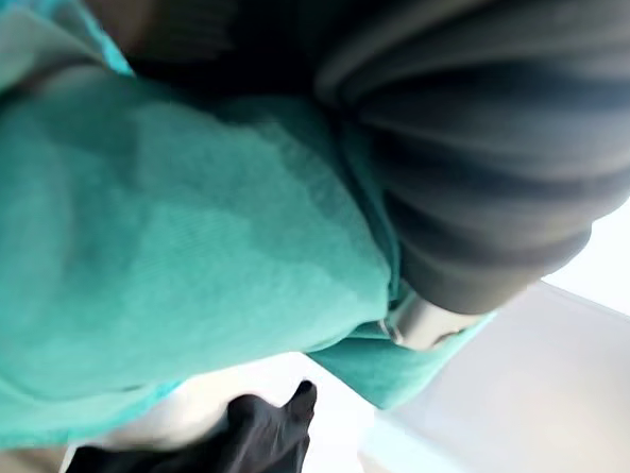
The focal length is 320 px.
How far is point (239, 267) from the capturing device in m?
0.08

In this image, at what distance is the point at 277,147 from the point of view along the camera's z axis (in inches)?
3.04

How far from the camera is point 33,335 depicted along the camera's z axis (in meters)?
0.08

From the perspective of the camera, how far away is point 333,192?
0.08 metres

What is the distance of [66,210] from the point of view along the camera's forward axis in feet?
0.21

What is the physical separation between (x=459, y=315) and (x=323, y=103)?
2.88 inches

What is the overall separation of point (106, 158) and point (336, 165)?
51 mm

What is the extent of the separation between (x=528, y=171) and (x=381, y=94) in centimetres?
3.5

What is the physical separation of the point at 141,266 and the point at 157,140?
0.092ft

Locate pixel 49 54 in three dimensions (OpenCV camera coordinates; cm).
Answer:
(-5.5, -3.7, 6.8)

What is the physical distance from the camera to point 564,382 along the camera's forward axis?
1017 mm

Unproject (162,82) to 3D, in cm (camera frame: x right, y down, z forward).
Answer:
(-3.8, -3.8, 8.2)

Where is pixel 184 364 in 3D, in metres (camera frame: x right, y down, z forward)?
(-0.043, 0.042, 0.105)

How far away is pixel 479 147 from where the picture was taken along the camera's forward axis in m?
0.07

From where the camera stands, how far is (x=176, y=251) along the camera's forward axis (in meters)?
0.07

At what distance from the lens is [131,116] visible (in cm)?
6.8

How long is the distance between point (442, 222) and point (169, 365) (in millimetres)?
93

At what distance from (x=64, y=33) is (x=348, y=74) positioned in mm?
63

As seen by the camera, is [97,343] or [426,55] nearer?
[426,55]

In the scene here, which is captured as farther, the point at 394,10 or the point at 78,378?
the point at 78,378
